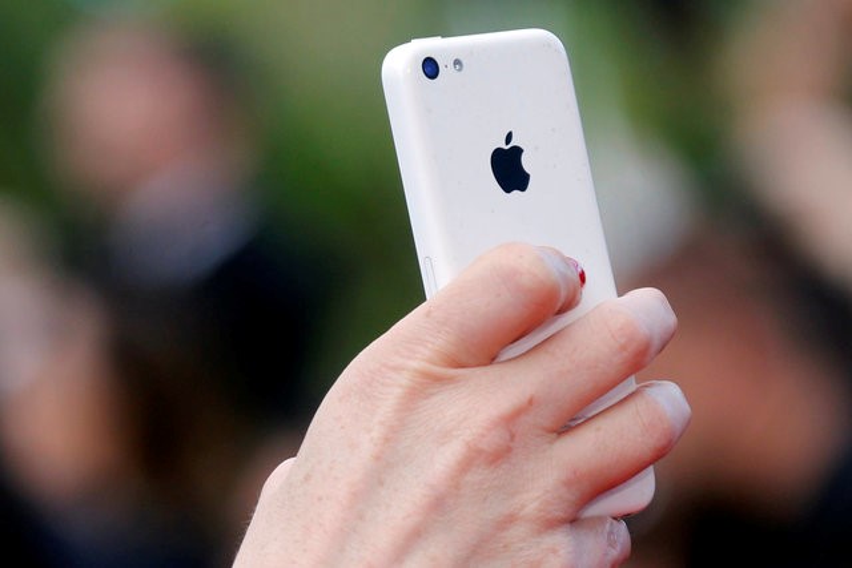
the apple logo seen at (509, 168) ↔ the white smartphone seen at (502, 173) distance: 0.2 centimeters
the apple logo seen at (509, 168) size along longest axis: 1.4 centimeters
the white smartphone seen at (502, 173) depth: 38.7 centimeters
the white smartphone seen at (502, 173) actual length: 12.2 centimeters
